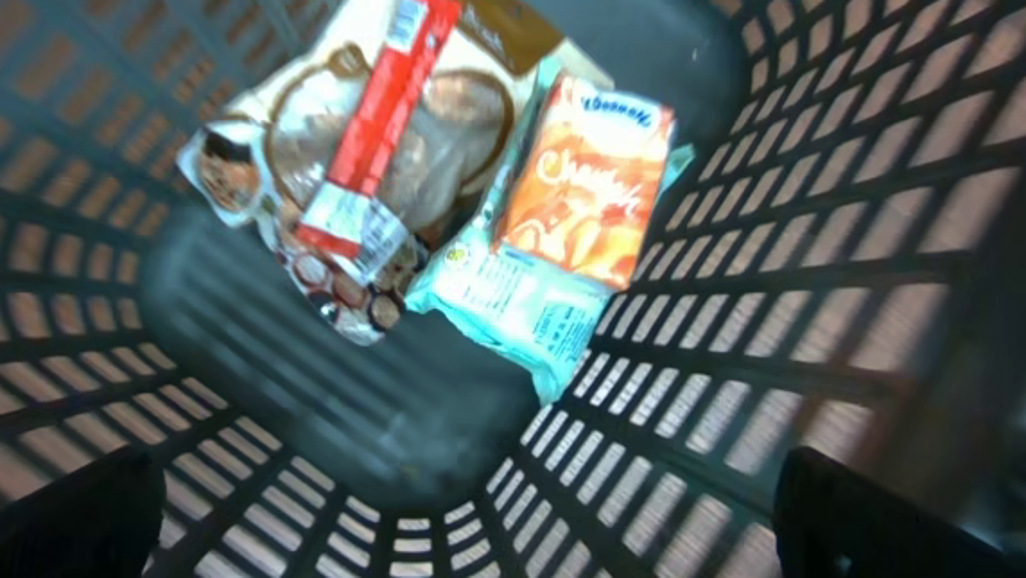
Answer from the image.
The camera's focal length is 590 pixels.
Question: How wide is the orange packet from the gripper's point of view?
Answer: 5.0 cm.

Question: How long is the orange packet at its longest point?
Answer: 7.3 cm.

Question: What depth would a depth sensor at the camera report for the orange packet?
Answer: 21.6 cm.

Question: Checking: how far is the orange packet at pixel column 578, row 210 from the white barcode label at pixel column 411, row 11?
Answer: 17.1 cm.

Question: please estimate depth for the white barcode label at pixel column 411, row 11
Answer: 31.7 cm.

